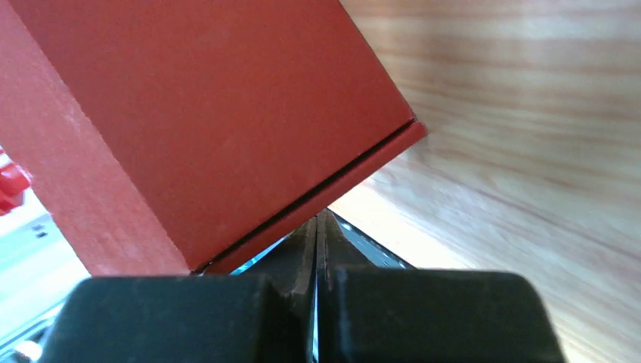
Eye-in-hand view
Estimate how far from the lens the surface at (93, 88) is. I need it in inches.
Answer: Approximately 3.1 in.
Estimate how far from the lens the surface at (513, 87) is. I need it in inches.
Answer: Approximately 2.9 in.
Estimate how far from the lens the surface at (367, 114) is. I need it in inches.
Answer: Approximately 4.0 in.
